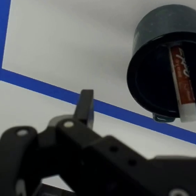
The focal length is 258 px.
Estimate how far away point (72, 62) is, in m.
0.37
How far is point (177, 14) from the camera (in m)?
0.27
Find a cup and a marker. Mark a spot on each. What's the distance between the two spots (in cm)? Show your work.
Cup: pixel (174, 20), depth ≈ 25.8 cm
Marker: pixel (183, 83), depth ≈ 26.6 cm
Difference in the image plane ≈ 6.5 cm
Depth difference = 26.6 - 25.8 = 0.8 cm
Total distance = sqrt(difference in the image plane^2 + depth difference^2) = sqrt(6.5^2 + 0.8^2) = 6.5 cm
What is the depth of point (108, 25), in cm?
32.9
